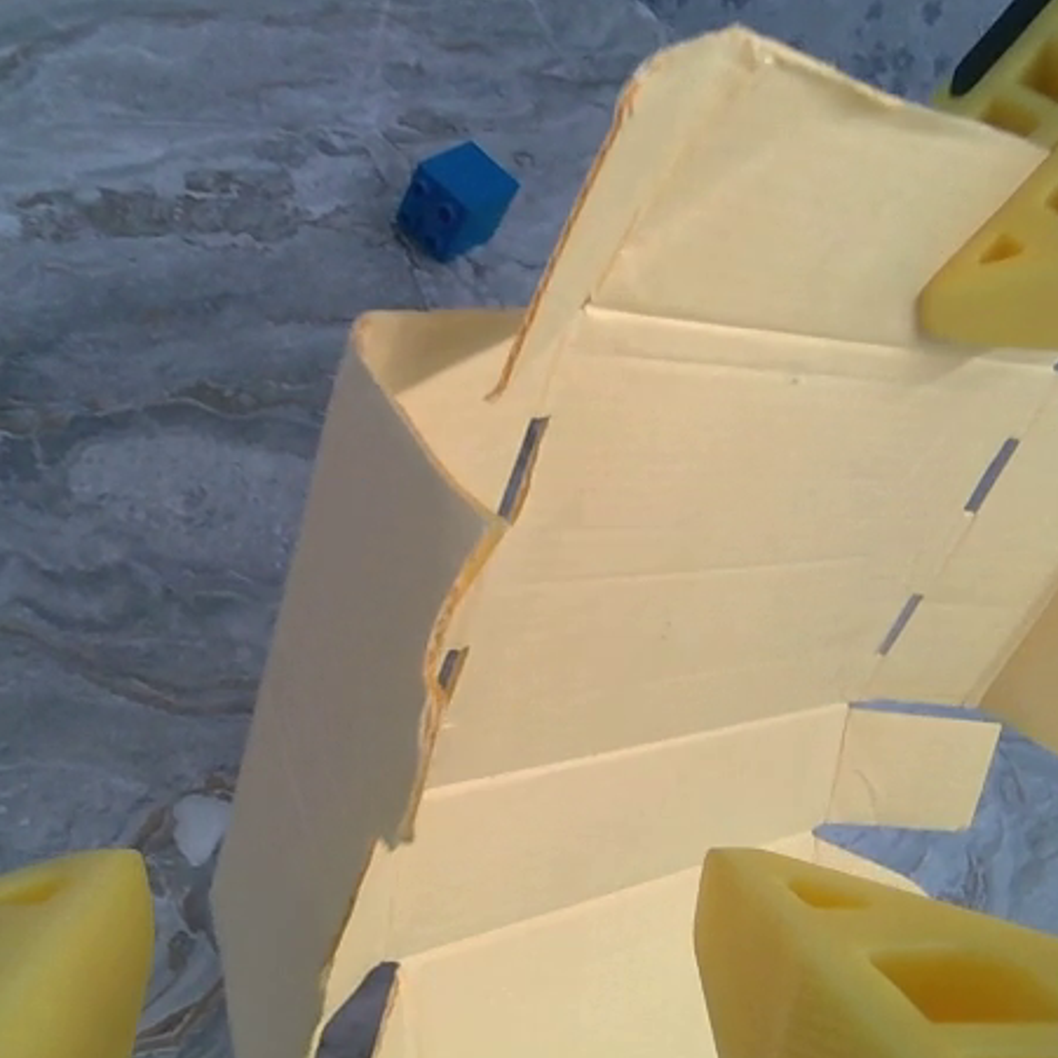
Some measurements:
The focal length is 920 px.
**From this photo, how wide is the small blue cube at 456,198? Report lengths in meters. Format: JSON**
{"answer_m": 0.052}

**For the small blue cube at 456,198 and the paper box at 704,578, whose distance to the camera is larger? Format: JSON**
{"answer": "small blue cube"}

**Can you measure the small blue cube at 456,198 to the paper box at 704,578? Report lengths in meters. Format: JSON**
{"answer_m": 0.261}

